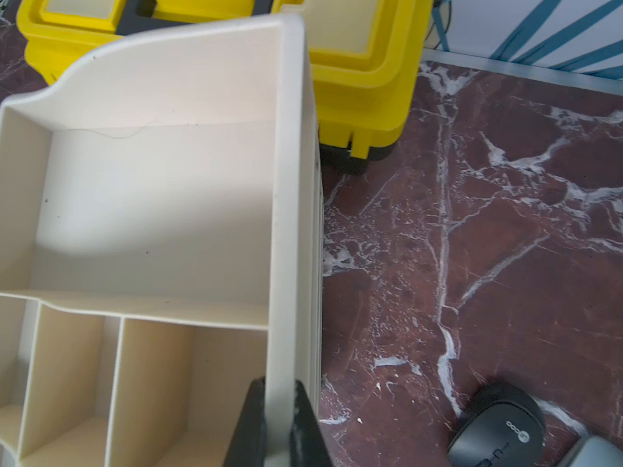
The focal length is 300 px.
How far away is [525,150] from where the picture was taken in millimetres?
379

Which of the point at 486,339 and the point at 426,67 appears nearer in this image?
the point at 486,339

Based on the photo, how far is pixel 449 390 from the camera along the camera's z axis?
0.35 meters

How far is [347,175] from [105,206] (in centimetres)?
28.6

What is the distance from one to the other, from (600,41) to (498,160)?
152mm

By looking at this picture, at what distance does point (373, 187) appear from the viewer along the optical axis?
0.38 meters

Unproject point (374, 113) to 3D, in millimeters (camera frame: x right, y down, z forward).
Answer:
(44, -82, 224)

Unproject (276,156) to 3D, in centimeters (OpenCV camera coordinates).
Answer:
(-1.1, -2.2, 8.9)

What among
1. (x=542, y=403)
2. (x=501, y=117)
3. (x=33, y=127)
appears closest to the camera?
(x=33, y=127)

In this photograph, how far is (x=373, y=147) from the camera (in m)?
0.25

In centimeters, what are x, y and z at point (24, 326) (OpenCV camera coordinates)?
(-15.7, 4.8, 14.8)

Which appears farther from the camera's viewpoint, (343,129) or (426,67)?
(426,67)

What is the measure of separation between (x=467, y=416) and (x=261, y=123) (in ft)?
1.13

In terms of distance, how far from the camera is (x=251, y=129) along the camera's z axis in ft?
0.49

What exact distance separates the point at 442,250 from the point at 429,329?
84 mm

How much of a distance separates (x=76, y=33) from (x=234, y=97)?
0.21m

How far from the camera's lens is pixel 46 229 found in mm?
151

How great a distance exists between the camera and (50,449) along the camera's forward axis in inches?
5.02

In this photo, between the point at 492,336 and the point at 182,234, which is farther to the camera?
the point at 492,336

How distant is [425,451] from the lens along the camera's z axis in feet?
1.12

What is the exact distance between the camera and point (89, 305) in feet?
0.38

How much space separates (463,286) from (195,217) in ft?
1.04

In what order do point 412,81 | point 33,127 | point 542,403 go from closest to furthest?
point 33,127
point 412,81
point 542,403
